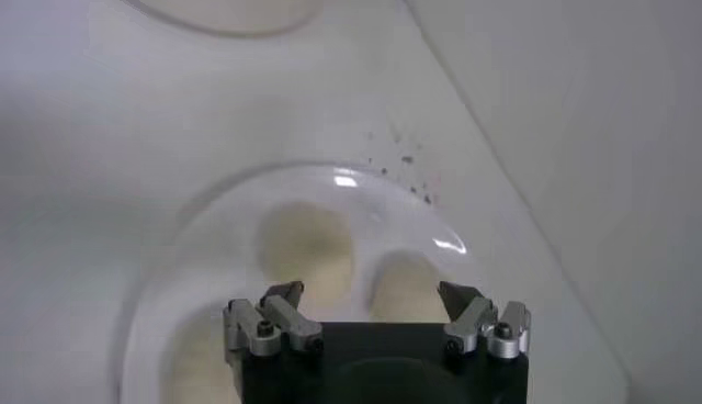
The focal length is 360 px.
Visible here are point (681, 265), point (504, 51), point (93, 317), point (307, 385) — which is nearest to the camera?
point (307, 385)

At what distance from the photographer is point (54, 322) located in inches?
9.69

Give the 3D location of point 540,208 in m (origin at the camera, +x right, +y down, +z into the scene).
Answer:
(0.243, 0.006, 0.470)

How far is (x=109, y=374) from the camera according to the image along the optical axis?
24.5 cm

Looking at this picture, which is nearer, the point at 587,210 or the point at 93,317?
the point at 93,317

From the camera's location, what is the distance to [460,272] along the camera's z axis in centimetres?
37.7

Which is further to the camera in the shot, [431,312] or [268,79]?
[268,79]

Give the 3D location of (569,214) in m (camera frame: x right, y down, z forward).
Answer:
(0.267, 0.014, 0.445)

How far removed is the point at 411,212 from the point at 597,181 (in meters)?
0.22

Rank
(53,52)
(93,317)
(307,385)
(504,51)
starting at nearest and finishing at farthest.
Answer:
1. (307,385)
2. (93,317)
3. (53,52)
4. (504,51)

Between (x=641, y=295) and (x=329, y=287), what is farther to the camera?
(x=641, y=295)

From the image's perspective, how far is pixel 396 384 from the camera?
0.12m

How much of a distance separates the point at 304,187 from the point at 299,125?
0.253 ft

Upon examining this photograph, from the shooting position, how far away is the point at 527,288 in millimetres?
408

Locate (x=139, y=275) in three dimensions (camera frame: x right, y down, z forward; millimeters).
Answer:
(-166, 55, 274)

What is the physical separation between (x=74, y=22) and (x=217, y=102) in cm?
14.7

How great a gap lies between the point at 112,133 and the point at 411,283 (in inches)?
11.95

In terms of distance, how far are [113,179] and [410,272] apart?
277 millimetres

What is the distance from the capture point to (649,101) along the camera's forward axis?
34.9 centimetres

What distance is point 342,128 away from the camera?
399 mm

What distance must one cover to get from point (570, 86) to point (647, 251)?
0.655 feet

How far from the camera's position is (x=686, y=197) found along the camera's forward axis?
13.35 inches

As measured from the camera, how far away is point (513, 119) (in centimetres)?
48.7
